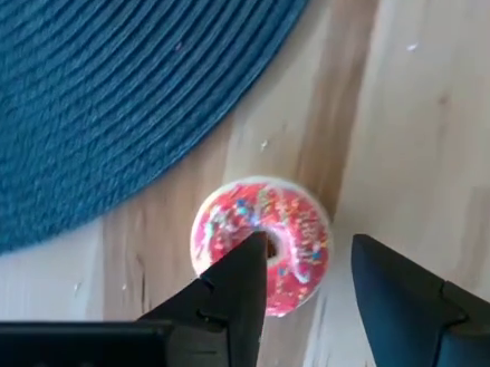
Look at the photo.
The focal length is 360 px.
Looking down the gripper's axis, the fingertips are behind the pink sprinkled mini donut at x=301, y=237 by 1.1 centimeters.
